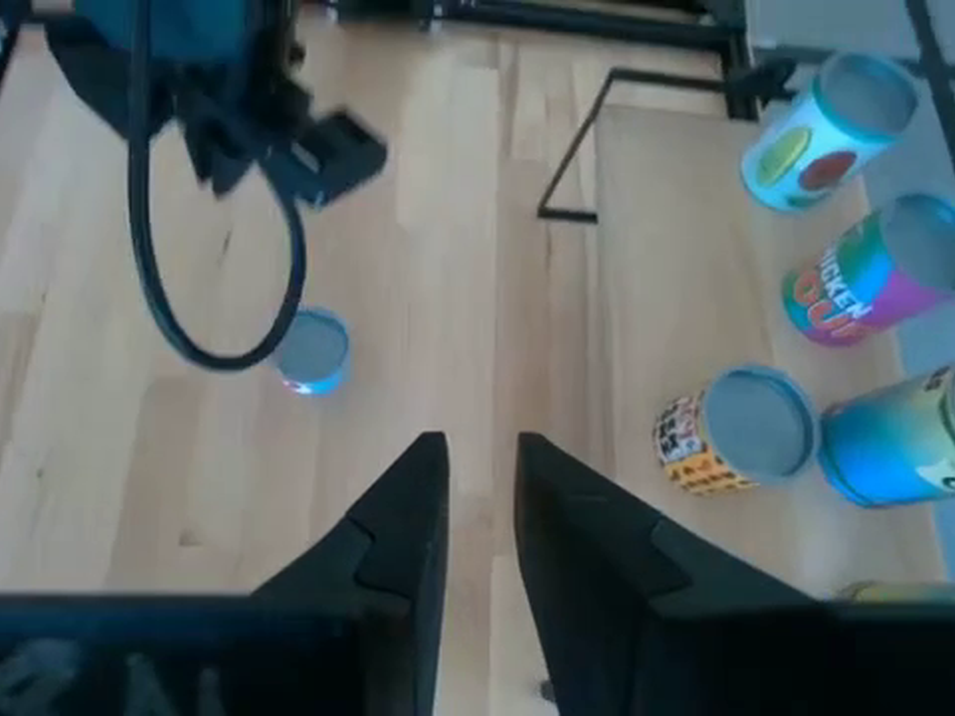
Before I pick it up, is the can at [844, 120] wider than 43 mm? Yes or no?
yes
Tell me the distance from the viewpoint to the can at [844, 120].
roughly 0.377 m
